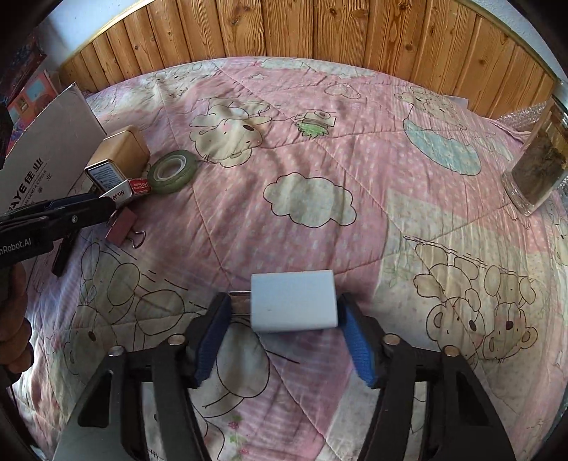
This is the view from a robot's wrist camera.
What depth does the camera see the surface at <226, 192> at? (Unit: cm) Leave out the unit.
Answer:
15.6
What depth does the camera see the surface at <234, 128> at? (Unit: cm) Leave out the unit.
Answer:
19.3
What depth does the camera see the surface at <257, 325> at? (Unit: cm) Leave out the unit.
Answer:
9.1
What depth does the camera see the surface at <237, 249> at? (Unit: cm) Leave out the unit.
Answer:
13.6
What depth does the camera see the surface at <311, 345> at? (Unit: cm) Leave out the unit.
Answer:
10.4
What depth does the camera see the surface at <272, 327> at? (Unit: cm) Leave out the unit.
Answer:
9.1
